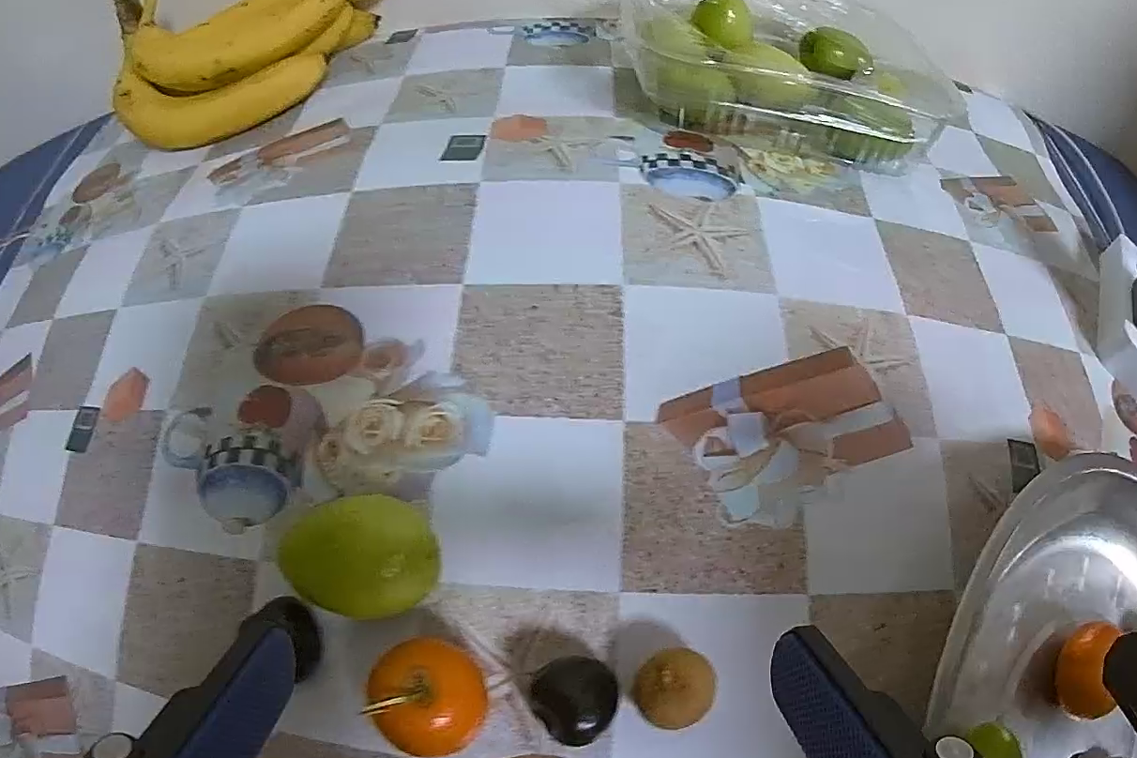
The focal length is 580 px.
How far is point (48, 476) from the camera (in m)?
0.217
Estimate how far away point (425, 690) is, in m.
0.147
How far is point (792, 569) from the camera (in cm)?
17.9
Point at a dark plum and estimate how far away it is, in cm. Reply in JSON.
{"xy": [575, 700], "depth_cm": 15.3}
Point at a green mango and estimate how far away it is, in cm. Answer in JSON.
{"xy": [359, 557], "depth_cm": 16.0}
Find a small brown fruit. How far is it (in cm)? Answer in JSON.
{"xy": [674, 686], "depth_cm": 15.0}
